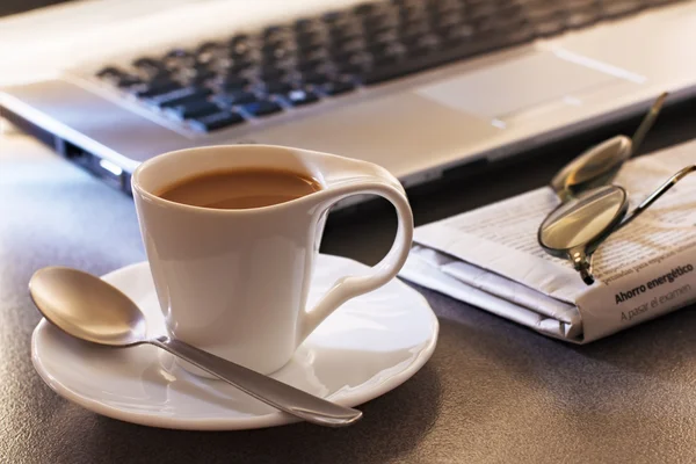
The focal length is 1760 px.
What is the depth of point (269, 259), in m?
0.625
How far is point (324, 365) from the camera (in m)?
0.635
